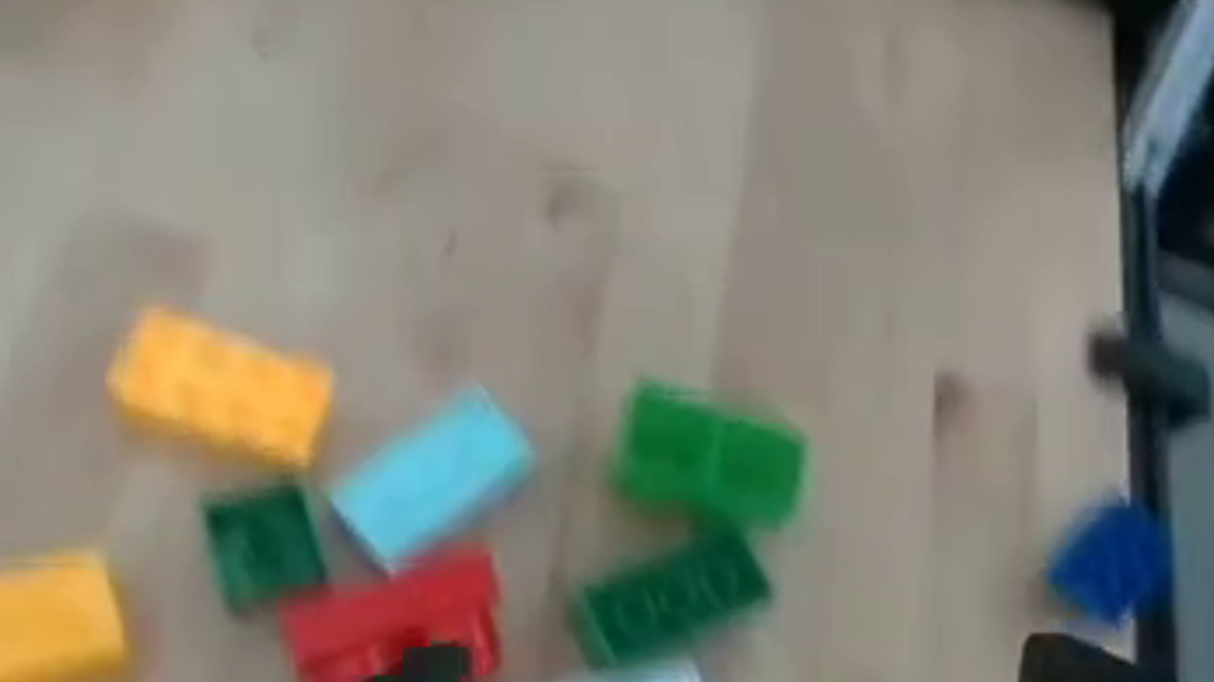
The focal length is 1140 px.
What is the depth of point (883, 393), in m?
0.45
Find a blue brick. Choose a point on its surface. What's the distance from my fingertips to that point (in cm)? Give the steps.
Where the fingertips would meet: at (740, 675), depth: about 11.0 cm
Blue brick: at (453, 466), depth: about 37.6 cm
Forward = object depth - fingertip depth = 37.6 - 11.0 = 26.6 cm
Right of the fingertips: about -7.0 cm
Down from the fingertips: about -2.2 cm
Distance = sqrt(forward^2 + right^2 + down^2) = sqrt(26.6^2 + (-7.0)^2 + (-2.2)^2) = 27.6 cm
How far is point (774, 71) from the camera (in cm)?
50.5
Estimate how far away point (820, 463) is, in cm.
43.2
